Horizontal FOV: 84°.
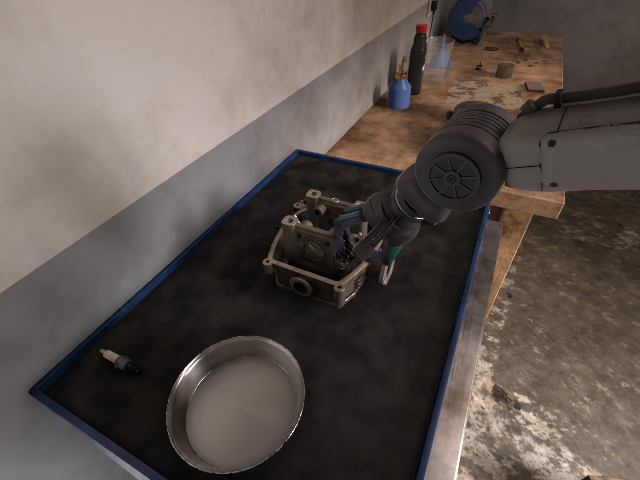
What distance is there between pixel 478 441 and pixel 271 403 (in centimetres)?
116.4

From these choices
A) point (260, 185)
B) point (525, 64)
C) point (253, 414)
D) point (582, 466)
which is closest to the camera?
point (253, 414)

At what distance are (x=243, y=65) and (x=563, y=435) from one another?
1.544 metres

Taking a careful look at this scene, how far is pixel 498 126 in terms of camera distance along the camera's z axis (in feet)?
0.776

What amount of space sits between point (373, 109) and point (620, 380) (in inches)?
56.06

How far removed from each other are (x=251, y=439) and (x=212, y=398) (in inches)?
2.74

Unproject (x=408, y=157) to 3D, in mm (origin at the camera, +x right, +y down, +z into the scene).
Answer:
(251, -234, 1006)

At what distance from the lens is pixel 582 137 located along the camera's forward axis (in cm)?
19.5

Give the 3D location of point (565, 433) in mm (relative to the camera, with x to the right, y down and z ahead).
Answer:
(871, 686, 1258)

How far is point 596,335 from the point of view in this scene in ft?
5.060

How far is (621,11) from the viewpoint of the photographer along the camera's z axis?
197.7 cm

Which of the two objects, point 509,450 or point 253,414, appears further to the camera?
point 509,450

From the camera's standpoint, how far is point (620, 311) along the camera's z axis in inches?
64.14

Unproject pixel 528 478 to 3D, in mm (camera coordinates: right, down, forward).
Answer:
(683, 782, 1162)

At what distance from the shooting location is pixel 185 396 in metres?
0.411

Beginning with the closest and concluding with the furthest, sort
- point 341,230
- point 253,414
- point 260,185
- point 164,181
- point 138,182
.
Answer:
point 341,230
point 253,414
point 138,182
point 164,181
point 260,185

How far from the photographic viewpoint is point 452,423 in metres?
0.427

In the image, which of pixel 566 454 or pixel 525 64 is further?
pixel 525 64

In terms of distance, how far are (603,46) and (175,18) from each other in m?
2.613

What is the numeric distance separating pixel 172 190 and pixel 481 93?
4.086 ft

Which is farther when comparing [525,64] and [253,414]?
[525,64]

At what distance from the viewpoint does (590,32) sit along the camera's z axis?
6.844 ft

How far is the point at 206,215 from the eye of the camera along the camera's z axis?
0.651 metres
